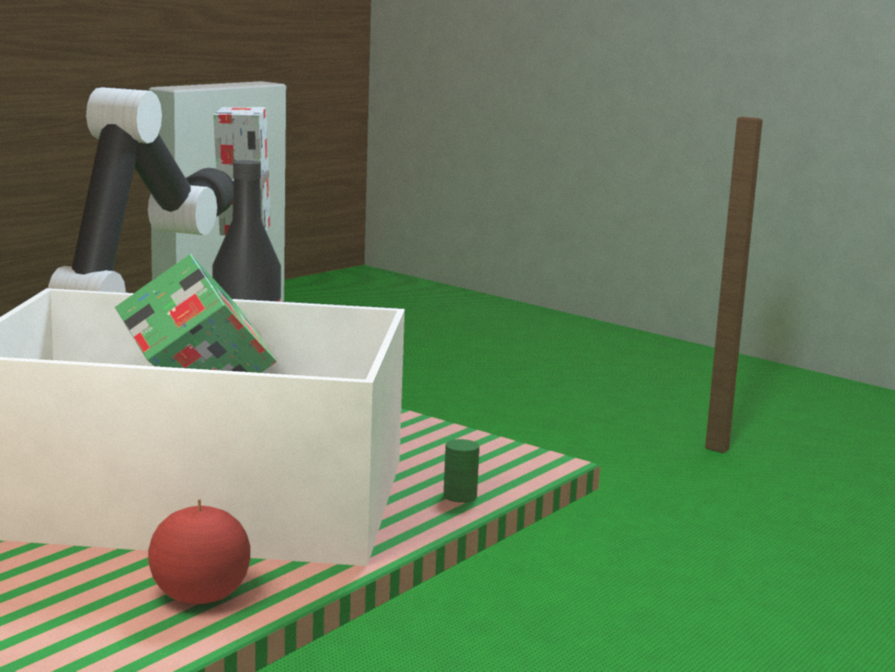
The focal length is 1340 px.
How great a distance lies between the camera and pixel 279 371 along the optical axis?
55.67 inches

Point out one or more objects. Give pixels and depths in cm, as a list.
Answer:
- box [192, 323]: 122.0 cm

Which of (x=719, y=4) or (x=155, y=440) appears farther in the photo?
(x=719, y=4)

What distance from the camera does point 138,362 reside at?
4.669ft

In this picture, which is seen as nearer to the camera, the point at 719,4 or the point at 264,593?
the point at 264,593

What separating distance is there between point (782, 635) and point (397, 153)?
3148mm

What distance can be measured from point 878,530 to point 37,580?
2316 mm

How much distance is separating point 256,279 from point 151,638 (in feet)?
1.67

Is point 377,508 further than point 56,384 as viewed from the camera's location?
Yes

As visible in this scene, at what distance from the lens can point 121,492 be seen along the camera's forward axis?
1186mm

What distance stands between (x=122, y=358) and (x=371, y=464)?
384 mm

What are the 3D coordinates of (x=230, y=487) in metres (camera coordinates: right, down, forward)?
(-0.190, 0.133, 1.177)

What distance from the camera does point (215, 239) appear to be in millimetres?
3049

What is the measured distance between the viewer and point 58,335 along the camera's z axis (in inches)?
55.98

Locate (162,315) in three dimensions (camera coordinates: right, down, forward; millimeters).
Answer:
(-262, -19, 1230)

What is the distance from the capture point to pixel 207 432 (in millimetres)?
1166

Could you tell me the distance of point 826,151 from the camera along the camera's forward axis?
410.1cm

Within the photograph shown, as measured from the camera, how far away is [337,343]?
1401 millimetres
